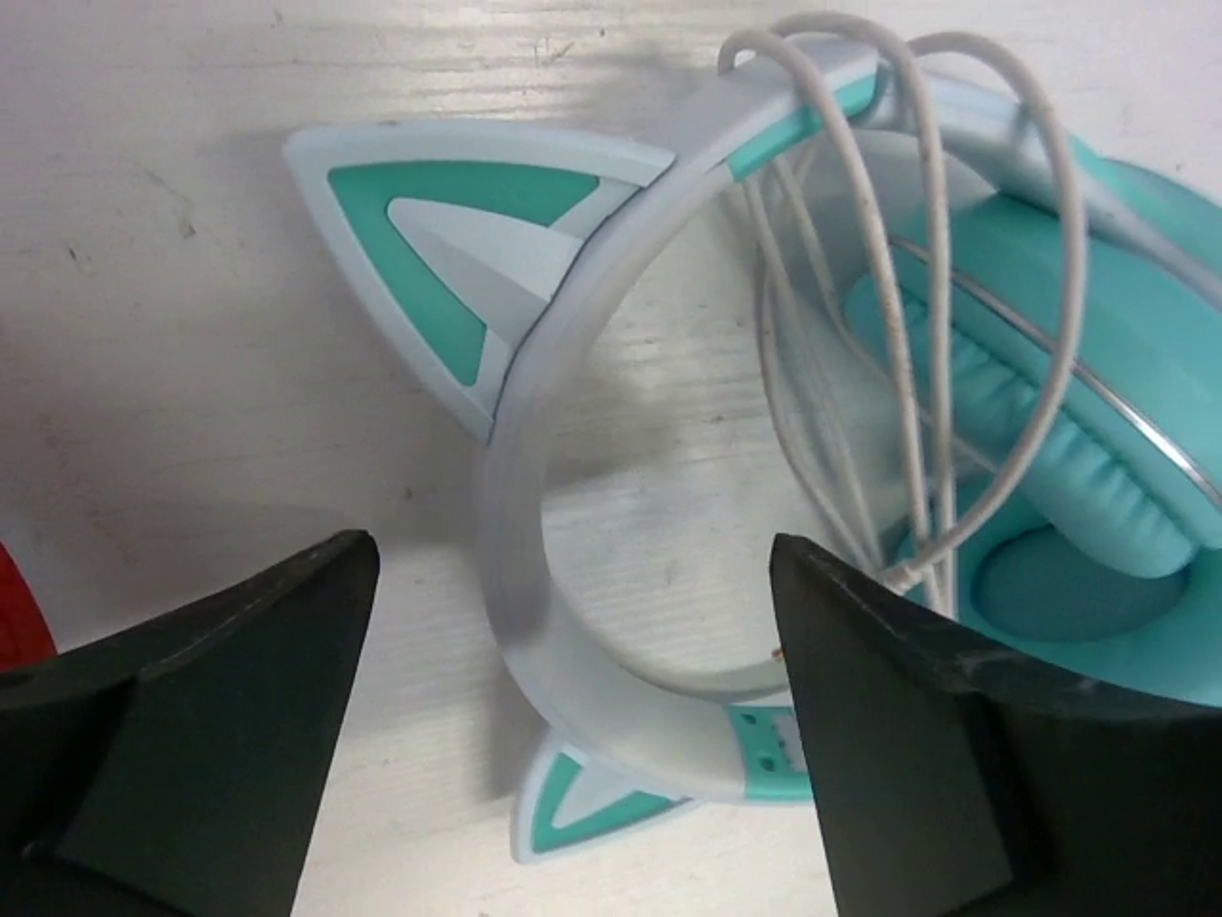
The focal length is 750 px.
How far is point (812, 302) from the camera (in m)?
0.172
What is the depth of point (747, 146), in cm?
10.6
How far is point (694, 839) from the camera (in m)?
0.235
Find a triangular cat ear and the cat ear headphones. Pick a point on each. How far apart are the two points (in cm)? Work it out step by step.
Triangular cat ear: pixel (455, 224), depth: about 10.5 cm
Cat ear headphones: pixel (489, 239), depth: about 10.7 cm
Difference across the image: about 0.5 cm
Depth difference = 10.7 - 10.5 = 0.2 cm
Straight-line distance = sqrt(difference across the image^2 + depth difference^2) = sqrt(0.5^2 + 0.2^2) = 0.5 cm
